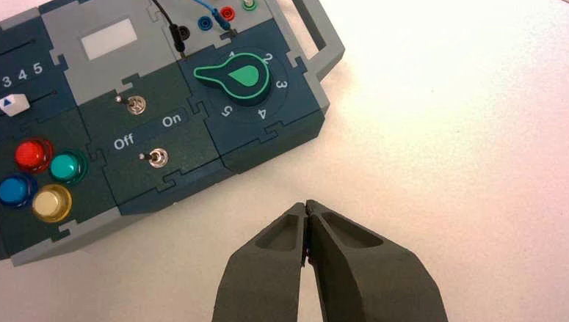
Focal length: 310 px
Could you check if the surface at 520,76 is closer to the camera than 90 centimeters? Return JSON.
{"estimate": true}

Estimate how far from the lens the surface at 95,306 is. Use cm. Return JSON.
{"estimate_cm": 34.9}

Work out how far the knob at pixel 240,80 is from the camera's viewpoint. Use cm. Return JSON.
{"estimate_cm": 26.5}

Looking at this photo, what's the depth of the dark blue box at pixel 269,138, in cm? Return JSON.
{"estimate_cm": 27.9}

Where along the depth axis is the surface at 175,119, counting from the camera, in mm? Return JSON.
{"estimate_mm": 283}

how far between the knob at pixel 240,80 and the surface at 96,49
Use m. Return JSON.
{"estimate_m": 0.147}

